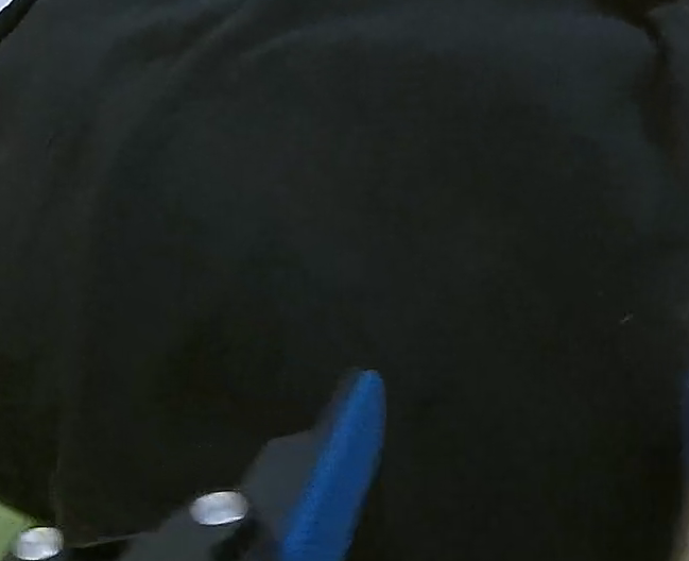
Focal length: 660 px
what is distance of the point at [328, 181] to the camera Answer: Around 7.0 inches
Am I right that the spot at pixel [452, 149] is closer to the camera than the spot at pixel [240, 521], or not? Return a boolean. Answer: False
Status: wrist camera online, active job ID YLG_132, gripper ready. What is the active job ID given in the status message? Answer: The active job ID is YLG_132.
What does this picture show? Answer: It shows a close view of dark fabric with part of a blue and black gripper at the bottom.
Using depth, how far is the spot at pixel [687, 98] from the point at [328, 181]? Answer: Around 3.8 inches
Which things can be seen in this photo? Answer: Dark fabric, a blue and dark grey gripper finger, two shiny silver round pieces and a small patch of green are in view.
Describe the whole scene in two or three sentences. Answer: Dark, nearly black fabric with a few soft folds fills most of the view. At the bottom, a blue-edged gripper finger and dark parts with shiny silver round pieces reach into the frame. A bit of green shows in the lower left corner.
